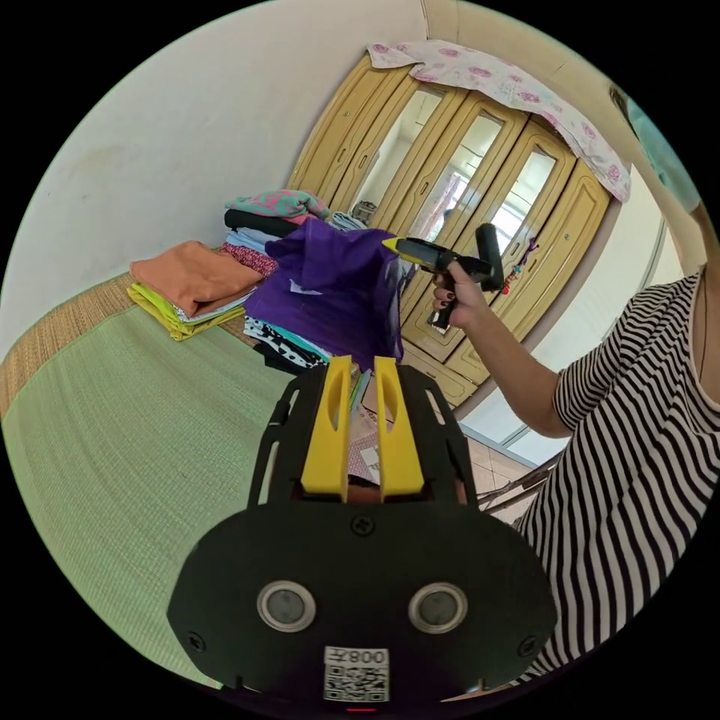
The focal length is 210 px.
the depth at the point at (226, 212) in cm? Return JSON. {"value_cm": 59}
From this vantage point, how far off is the point at (427, 226) in cm? Return JSON. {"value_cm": 89}
What's the 3D distance the point at (427, 226) to the point at (444, 356) in cm? Return JSON. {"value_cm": 73}
how far apart the point at (535, 438) and the point at (453, 335)
Use cm. Return JSON. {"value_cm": 110}
So how far is the point at (226, 212) from the point at (448, 203) in cm? Return JSON. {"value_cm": 99}
